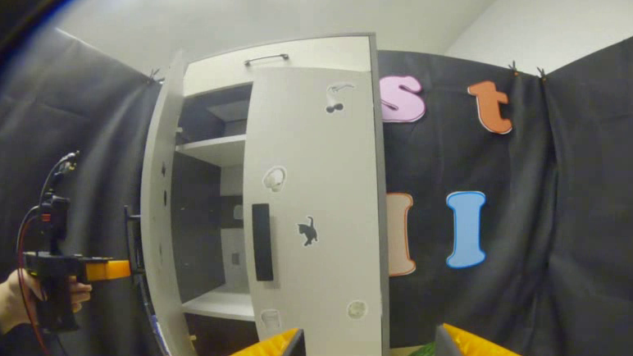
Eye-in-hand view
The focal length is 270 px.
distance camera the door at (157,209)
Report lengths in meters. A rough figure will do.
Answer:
Maybe 0.47 meters.
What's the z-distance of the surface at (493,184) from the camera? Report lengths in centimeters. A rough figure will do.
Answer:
80 centimeters from the camera.
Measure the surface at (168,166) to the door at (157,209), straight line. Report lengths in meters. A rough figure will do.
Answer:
That's roughly 0.12 meters.
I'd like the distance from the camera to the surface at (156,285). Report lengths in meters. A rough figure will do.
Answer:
That's 0.41 meters.
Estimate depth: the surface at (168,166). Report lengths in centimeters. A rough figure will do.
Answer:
I'd estimate 54 centimeters.
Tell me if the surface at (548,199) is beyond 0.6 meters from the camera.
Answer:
Yep
